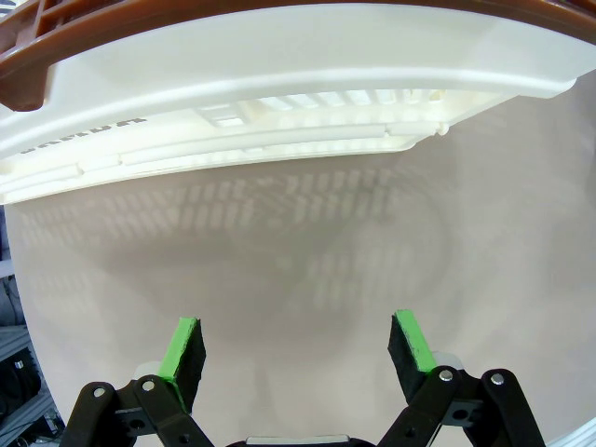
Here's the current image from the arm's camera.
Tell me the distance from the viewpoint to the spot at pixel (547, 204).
9.4 inches
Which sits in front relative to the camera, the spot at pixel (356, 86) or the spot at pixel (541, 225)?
the spot at pixel (356, 86)
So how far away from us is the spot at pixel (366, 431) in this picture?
10.1 inches
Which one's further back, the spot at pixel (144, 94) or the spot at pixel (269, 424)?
the spot at pixel (269, 424)
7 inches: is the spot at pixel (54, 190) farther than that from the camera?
yes
